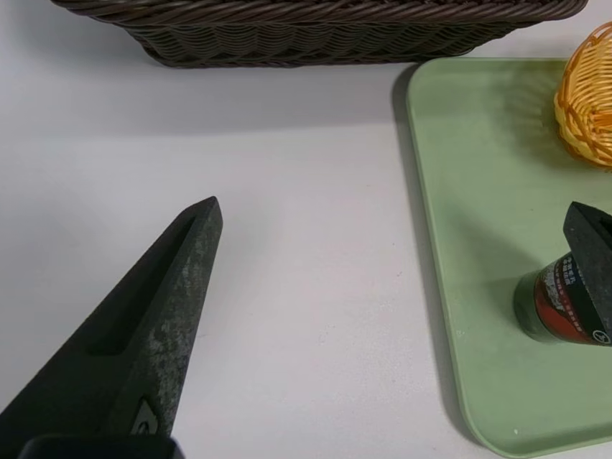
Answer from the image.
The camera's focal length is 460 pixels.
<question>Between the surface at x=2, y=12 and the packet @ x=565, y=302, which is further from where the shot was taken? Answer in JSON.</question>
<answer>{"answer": "surface at x=2, y=12"}</answer>
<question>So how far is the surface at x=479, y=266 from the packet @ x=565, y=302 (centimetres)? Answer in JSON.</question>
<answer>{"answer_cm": 6.5}</answer>
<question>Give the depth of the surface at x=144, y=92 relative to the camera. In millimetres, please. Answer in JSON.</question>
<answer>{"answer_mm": 315}</answer>
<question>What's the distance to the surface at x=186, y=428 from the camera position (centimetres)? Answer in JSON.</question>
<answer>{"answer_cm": 26.0}</answer>
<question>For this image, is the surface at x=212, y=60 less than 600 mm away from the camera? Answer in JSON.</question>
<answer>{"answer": true}</answer>
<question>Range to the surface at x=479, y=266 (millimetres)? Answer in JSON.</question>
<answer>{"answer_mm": 296}</answer>
